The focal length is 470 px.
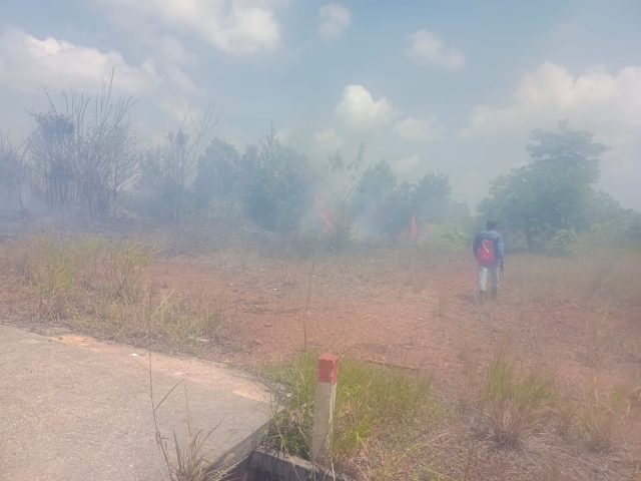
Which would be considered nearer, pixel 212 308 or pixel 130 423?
pixel 130 423

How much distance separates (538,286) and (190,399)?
29.1 feet

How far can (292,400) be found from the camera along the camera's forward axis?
11.1 feet

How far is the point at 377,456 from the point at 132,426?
5.12 feet

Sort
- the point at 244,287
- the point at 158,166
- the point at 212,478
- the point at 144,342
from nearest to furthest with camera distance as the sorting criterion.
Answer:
1. the point at 212,478
2. the point at 144,342
3. the point at 244,287
4. the point at 158,166

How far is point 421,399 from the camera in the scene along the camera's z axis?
352cm

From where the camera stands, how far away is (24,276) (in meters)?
6.65

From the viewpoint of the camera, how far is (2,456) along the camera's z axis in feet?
8.38

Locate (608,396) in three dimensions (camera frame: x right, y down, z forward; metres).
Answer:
(2.57, 1.39, 4.17)

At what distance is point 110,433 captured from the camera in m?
2.86

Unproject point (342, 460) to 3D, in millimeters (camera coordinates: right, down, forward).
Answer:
(130, 1330, 2824)

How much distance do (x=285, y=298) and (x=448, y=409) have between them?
466 centimetres

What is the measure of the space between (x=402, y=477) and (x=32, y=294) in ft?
16.4

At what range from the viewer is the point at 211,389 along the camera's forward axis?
3691mm

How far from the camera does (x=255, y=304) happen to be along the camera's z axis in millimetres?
7566

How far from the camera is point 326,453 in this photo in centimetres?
283

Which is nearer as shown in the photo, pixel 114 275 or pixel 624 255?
pixel 114 275

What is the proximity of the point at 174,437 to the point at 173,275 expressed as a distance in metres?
6.93

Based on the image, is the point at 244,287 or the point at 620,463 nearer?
the point at 620,463

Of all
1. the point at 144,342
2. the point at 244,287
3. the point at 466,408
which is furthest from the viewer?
the point at 244,287

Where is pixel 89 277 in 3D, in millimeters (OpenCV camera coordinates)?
(-3262, 517, 6598)

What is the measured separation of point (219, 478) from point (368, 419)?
1034 mm

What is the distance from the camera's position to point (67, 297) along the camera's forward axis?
18.1ft
